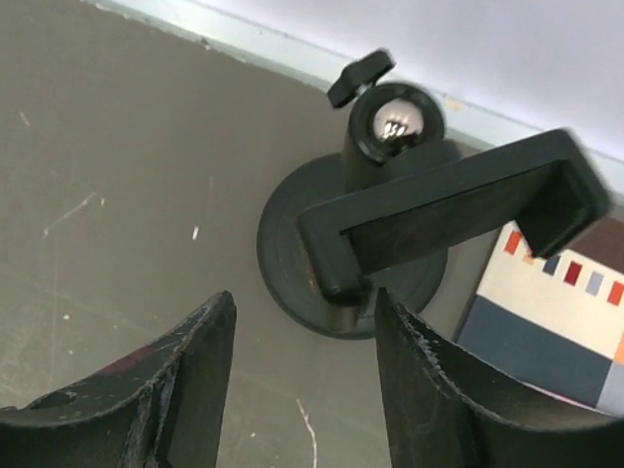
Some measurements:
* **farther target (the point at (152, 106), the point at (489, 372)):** the point at (152, 106)
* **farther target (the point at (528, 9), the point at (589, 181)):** the point at (528, 9)
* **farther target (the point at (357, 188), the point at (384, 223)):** the point at (357, 188)
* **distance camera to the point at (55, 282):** 303 mm
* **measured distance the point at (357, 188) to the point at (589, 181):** 64 mm
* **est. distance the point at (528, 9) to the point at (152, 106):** 228 mm
